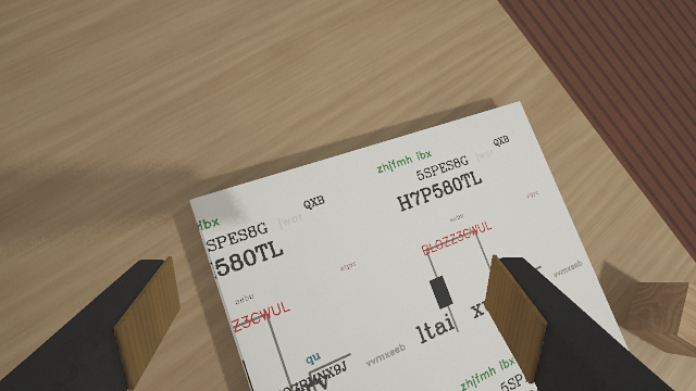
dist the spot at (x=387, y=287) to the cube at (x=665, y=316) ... 5.4 inches
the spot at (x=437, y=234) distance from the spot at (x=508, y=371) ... 2.7 inches
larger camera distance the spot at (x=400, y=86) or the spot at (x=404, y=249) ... the spot at (x=400, y=86)
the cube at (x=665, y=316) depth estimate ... 7.6 inches
